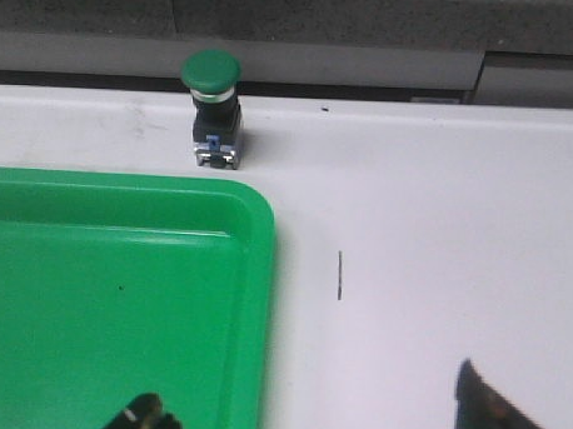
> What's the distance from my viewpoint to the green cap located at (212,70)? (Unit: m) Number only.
0.390
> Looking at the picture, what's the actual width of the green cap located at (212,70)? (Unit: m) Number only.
0.036
